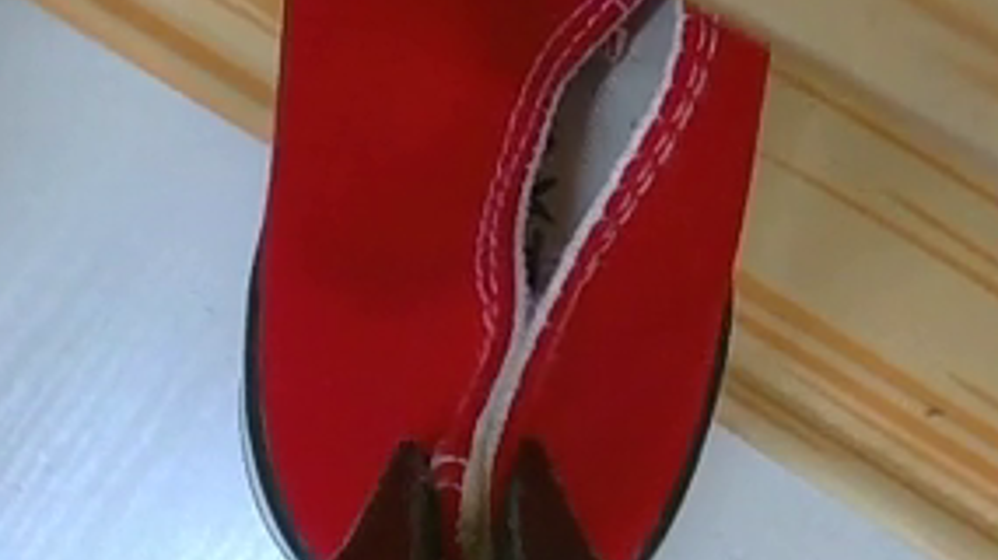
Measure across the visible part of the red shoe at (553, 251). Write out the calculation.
Real size: about 5.9 cm
Edge pixels: (267, 221), (730, 270)
Size in pixels = sqrt((730 - 267)^2 + (270 - 221)^2) = 466 px
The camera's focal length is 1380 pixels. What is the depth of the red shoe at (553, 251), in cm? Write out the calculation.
Depth = focal length * real size / size in pixels = 1380 * 5.9 / 466 = 17.5 cm
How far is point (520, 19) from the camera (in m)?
0.169
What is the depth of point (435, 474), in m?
0.134
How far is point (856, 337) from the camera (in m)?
0.212
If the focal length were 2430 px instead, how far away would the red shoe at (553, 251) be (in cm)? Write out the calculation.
Depth = focal length * real size / size in pixels = 2430 * 5.9 / 466 = 30.8 cm
